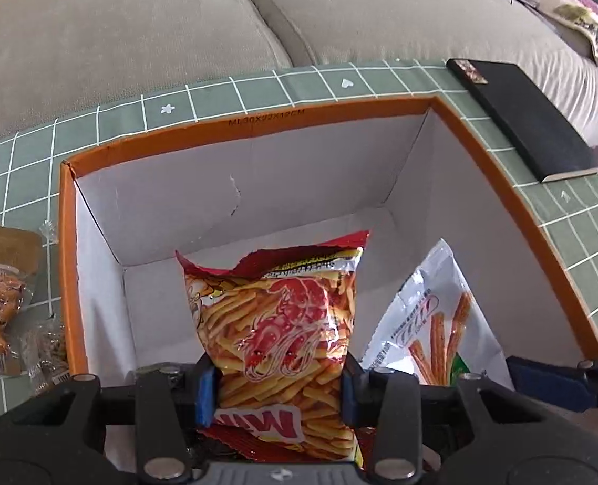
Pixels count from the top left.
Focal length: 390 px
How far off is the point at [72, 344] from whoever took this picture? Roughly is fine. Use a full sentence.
The estimated depth of the point at [72, 344] from the camera is 0.12 m.
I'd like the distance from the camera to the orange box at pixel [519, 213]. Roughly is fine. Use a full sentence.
Measured from the camera, the orange box at pixel [519, 213] is 0.18 m away.
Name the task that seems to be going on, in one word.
Packing
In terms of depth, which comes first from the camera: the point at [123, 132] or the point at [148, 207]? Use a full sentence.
Of the point at [123, 132] and the point at [148, 207], the camera is closer to the point at [148, 207].
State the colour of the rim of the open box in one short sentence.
The rim of the box is orange.
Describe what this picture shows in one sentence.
A black gripper holds a red and yellow snack bag over an open box with other packets in it, on a green and white checked cloth in front of a sofa.
